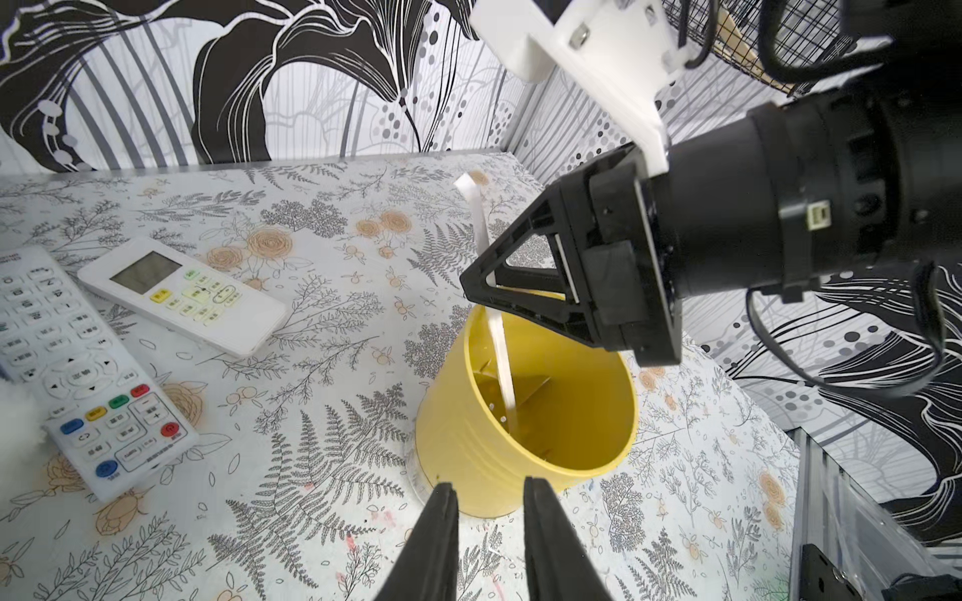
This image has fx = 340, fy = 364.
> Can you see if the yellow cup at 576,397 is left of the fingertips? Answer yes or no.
No
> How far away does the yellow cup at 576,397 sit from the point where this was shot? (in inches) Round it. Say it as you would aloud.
Ten inches
